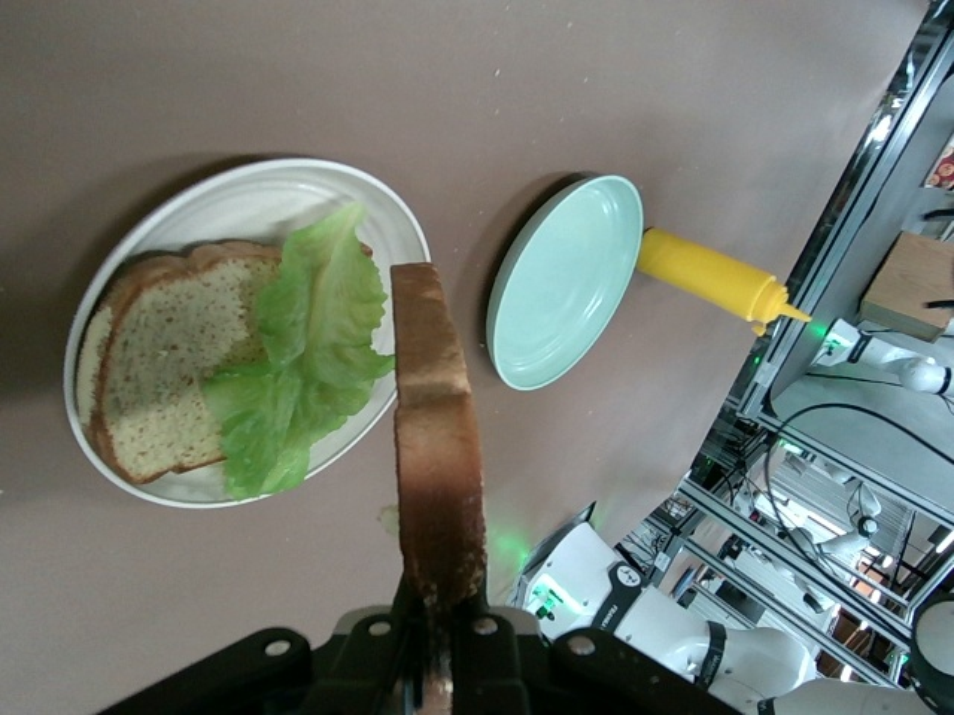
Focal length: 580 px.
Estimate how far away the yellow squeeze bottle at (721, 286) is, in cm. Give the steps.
Real size: about 4.4 cm
Opposite edges: (713, 302), (736, 260)
Size in the image = sqrt((736 - 713)^2 + (302 - 260)^2) = 48 px
Distance from the camera = focal length * real size / size in the image = 580 * 4.4 / 48 = 53.2 cm
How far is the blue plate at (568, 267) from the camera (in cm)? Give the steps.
Real size: about 19.5 cm
Opposite edges: (509, 385), (614, 176)
Size in the image = sqrt((614 - 509)^2 + (385 - 176)^2) = 234 px
Distance from the camera = focal length * real size / size in the image = 580 * 19.5 / 234 = 48.3 cm
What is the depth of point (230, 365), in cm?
27.7
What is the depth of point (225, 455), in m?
0.296
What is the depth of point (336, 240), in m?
0.277
